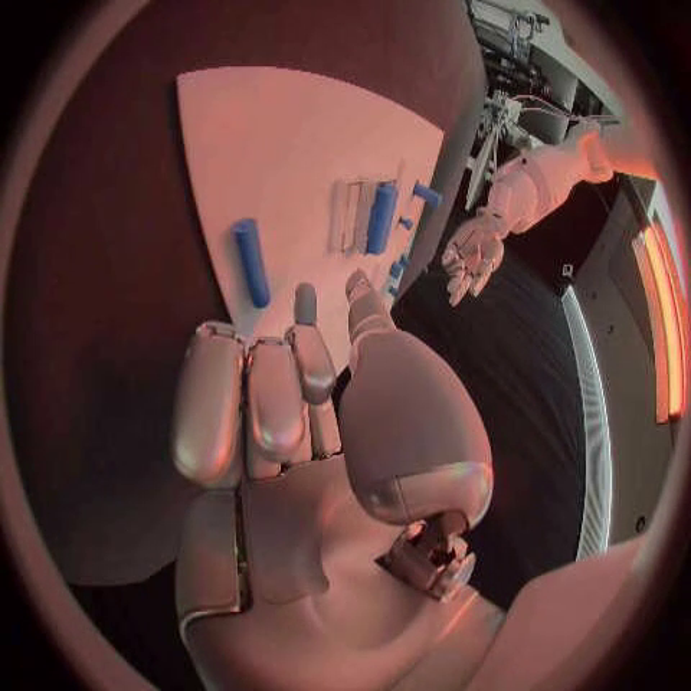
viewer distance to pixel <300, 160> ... 10.8 cm
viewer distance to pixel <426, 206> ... 35.7 cm
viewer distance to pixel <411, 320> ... 102.6 cm
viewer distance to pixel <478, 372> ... 93.3 cm
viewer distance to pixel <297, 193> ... 12.1 cm
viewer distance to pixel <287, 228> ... 13.1 cm
